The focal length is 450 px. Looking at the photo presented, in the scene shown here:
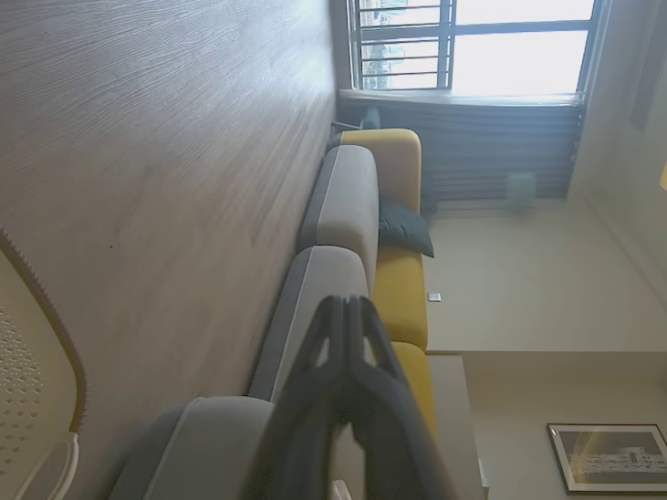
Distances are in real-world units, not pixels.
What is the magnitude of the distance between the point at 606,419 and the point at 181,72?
2.985 metres

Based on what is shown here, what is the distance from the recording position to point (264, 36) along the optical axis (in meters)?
1.708

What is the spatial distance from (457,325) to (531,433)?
30.50 inches

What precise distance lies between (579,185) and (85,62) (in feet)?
14.339

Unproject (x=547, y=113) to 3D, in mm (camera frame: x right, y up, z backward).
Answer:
(1862, 1197, -3790)

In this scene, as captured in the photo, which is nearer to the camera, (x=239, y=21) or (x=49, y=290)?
(x=49, y=290)

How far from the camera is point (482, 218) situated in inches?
157.80

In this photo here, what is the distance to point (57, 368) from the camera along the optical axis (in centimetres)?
49.0

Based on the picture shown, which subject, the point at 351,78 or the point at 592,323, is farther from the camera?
the point at 351,78

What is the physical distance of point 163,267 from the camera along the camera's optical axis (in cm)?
97.1

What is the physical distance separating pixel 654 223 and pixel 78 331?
13.150ft

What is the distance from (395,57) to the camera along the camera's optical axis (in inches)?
155.54

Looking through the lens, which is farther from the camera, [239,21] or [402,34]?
[402,34]

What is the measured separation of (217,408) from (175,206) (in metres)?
0.467

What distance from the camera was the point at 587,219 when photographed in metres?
4.009

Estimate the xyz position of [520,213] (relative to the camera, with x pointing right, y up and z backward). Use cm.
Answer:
(175.4, 34.1, -410.0)

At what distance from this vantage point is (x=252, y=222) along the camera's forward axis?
1.527 m

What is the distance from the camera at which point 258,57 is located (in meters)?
1.656

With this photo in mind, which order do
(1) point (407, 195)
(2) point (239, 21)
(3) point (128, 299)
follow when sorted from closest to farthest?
(3) point (128, 299), (2) point (239, 21), (1) point (407, 195)

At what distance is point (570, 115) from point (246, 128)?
3.394 meters

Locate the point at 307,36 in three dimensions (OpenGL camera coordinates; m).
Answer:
(-0.149, 1.221, -2.556)

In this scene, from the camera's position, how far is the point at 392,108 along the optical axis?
3.816 m

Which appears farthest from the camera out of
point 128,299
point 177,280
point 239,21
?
point 239,21
